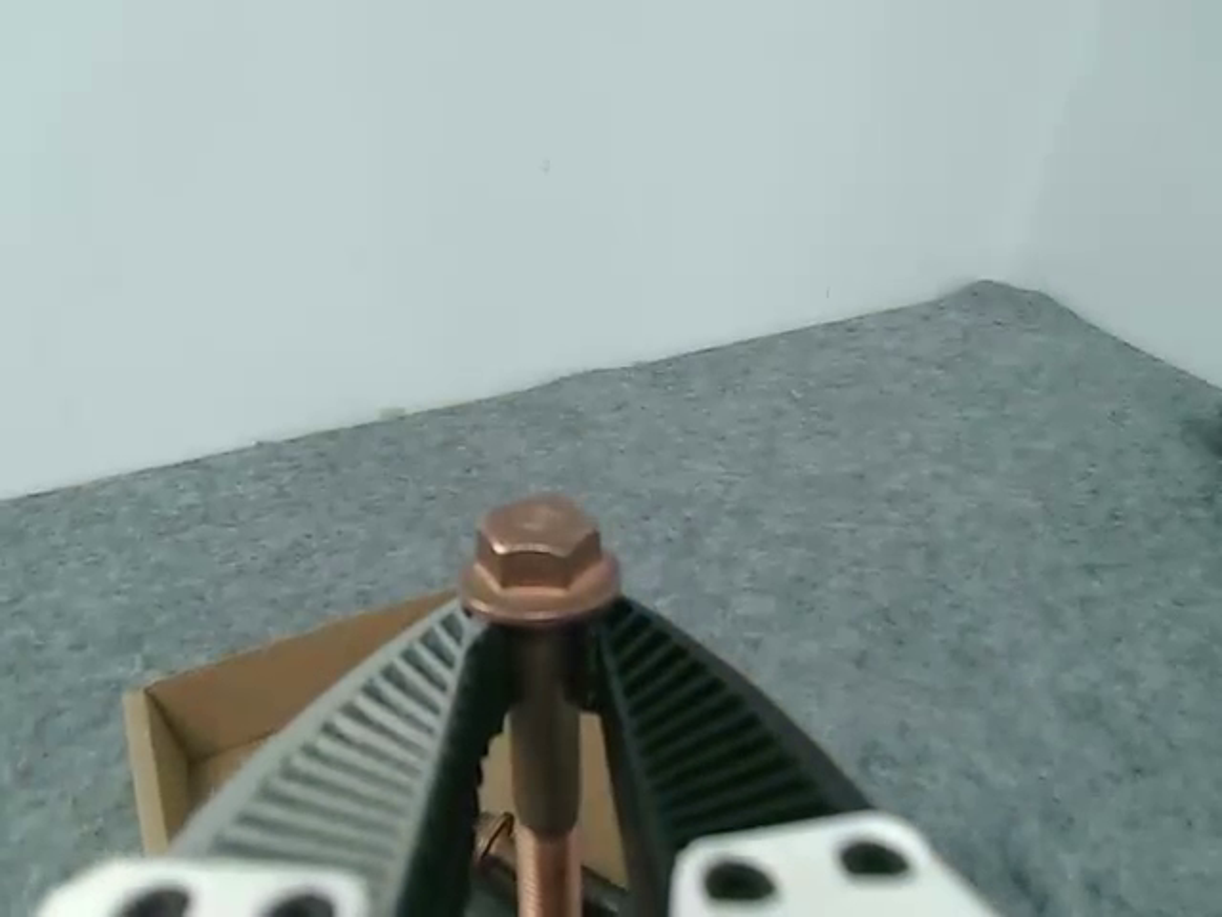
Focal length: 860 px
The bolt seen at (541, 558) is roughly 1.8cm across.
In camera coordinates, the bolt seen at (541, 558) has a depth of 10.2cm.
